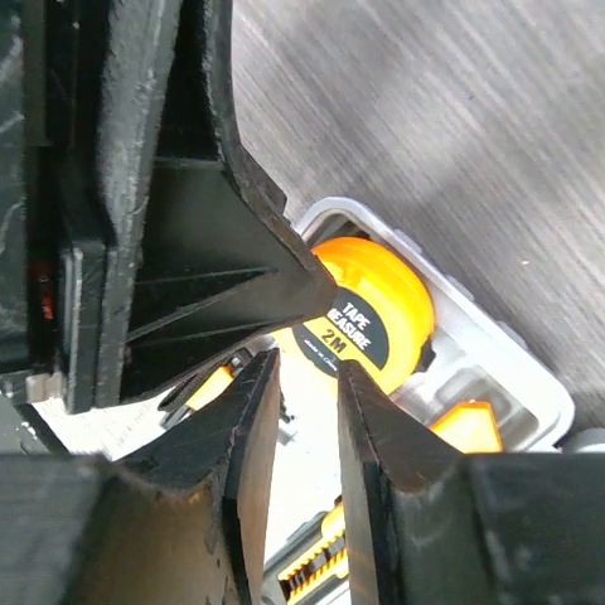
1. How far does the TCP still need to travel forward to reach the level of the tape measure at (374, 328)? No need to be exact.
Looks like 0.03 meters.
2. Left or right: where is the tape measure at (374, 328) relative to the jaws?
The answer is right.
